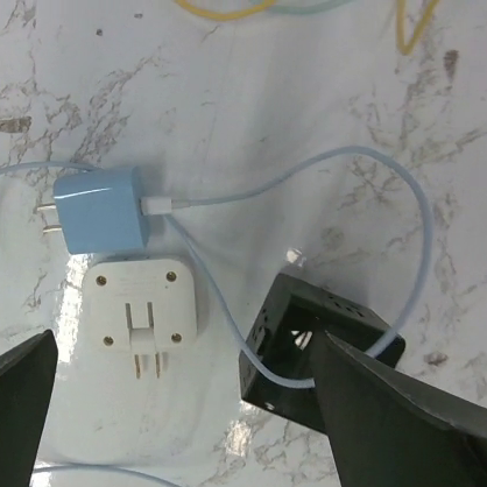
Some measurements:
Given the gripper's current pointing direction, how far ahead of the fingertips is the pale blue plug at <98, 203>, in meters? Around 0.100 m to go.
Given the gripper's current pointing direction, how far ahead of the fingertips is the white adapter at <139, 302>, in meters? Around 0.078 m to go.
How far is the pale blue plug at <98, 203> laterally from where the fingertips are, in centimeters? Estimate: 4.3 cm to the left.
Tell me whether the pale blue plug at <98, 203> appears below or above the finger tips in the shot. In the shot, the pale blue plug at <98, 203> is above the finger tips.
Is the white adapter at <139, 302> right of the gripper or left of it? Going by the photo, left.
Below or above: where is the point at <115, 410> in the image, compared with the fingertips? The point at <115, 410> appears below the fingertips in the image.
